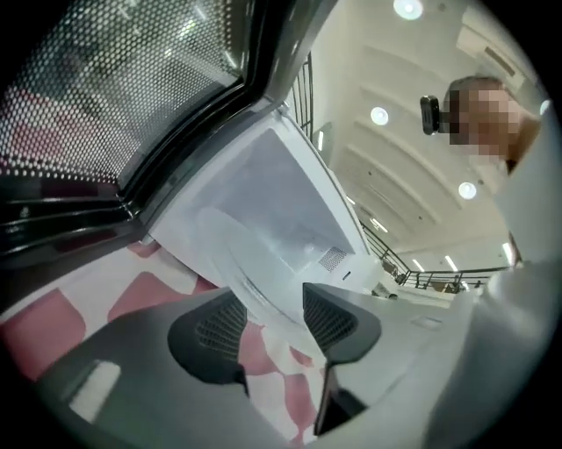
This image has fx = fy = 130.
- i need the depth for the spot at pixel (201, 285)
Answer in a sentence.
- The spot at pixel (201, 285) lies at roughly 16.7 centimetres from the camera.
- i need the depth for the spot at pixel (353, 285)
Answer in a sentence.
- The spot at pixel (353, 285) lies at roughly 24.4 centimetres from the camera.
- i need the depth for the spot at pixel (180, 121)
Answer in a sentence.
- The spot at pixel (180, 121) lies at roughly 7.1 centimetres from the camera.
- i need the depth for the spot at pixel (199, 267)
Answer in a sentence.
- The spot at pixel (199, 267) lies at roughly 16.6 centimetres from the camera.
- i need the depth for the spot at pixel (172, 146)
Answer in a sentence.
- The spot at pixel (172, 146) lies at roughly 7.9 centimetres from the camera.
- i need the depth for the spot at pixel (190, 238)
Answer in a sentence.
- The spot at pixel (190, 238) lies at roughly 16.6 centimetres from the camera.
